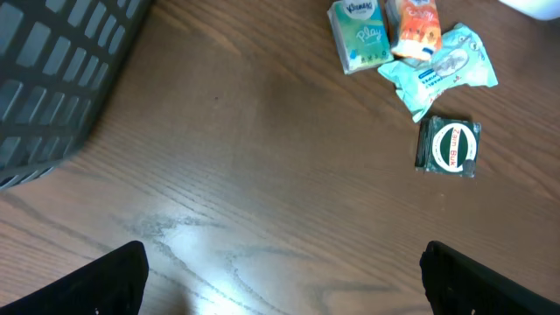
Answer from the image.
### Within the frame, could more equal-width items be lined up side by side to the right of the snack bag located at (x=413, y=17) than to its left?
no

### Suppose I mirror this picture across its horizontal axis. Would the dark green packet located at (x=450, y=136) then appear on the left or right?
right

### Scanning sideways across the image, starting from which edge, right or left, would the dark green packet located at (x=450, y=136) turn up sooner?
right

